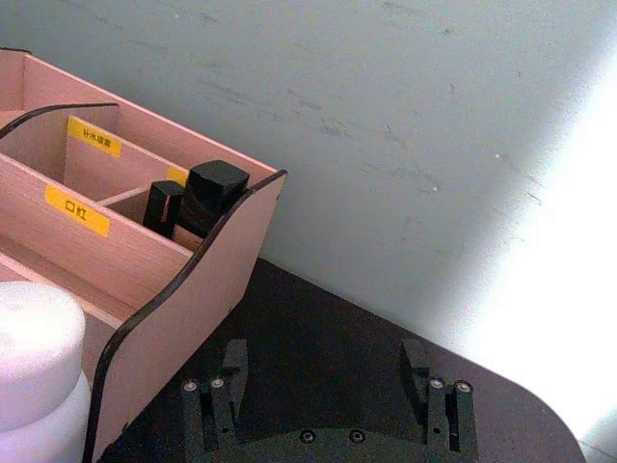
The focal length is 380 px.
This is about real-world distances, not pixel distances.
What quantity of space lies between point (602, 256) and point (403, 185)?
0.20 m

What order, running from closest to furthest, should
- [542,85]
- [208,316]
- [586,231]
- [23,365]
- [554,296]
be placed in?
[23,365]
[208,316]
[542,85]
[586,231]
[554,296]

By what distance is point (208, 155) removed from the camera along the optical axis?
324 millimetres

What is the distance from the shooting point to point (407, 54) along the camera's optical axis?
1.129ft

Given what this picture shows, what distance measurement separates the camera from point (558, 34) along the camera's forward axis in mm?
308

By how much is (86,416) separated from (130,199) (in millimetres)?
174

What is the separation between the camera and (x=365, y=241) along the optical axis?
420 mm

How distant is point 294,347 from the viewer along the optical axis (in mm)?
342

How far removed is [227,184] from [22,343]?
0.14 meters

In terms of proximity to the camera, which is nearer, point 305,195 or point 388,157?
point 388,157

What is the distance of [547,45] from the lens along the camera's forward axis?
0.31 meters

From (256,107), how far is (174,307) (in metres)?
0.26

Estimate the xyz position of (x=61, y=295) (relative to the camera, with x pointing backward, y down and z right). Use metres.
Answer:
(-0.114, 0.019, -0.074)

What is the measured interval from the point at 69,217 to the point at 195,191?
0.283ft

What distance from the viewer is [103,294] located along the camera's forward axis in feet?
0.84

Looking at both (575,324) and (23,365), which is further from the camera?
(575,324)

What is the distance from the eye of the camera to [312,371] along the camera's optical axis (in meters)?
0.33

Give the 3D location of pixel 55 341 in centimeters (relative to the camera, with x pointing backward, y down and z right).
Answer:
(-10.2, 3.0, -6.8)

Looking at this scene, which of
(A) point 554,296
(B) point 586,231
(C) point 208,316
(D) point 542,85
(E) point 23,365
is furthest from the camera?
(A) point 554,296

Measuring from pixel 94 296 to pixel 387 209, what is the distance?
0.28 m

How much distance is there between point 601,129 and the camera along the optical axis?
32.3 cm

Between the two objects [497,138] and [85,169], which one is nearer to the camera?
[85,169]

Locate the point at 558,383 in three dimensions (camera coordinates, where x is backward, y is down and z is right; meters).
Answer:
(-0.415, 0.168, 0.279)
